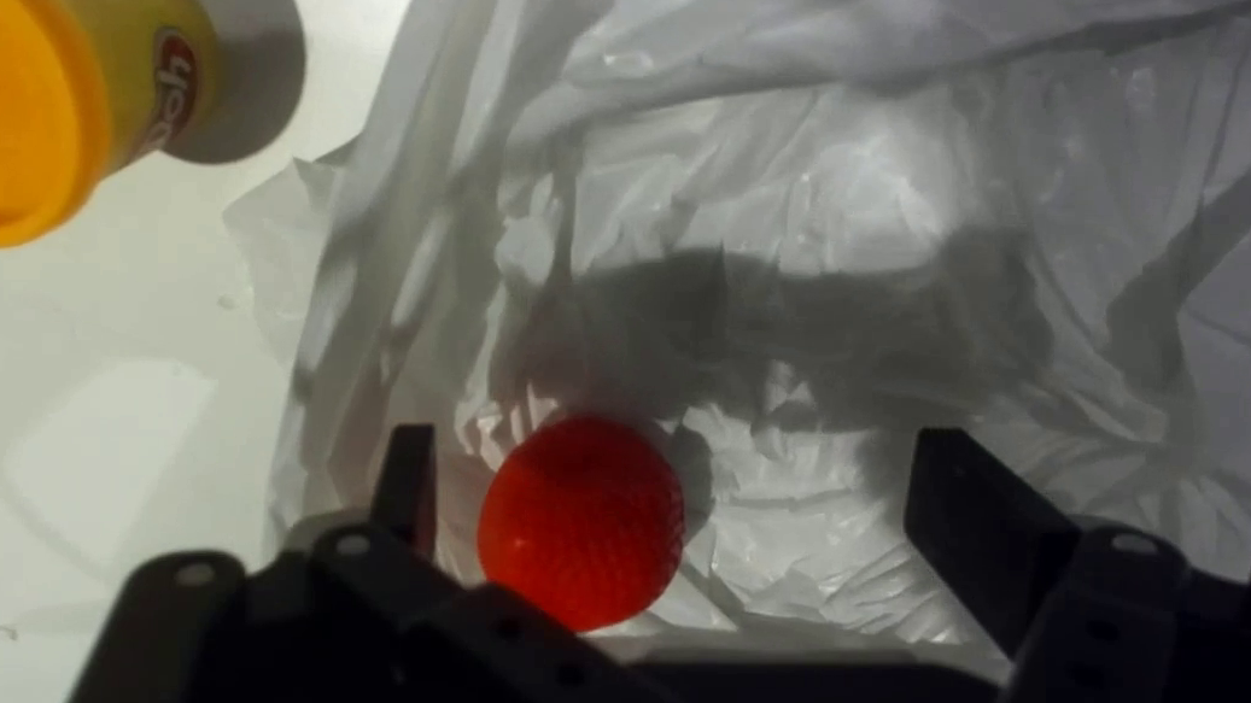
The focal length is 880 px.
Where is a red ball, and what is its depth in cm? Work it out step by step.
Location: (582, 522)
Endpoints: (500, 468), (676, 571)
Size in the image = sqrt((676 - 500)^2 + (571 - 468)^2) = 204 px
Actual size ≈ 4.2 cm
Depth = focal length * actual size / size in the image = 880 * 4.2 / 204 = 18.1 cm
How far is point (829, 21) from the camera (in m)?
0.152
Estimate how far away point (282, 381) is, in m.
0.222
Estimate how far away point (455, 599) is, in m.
0.097
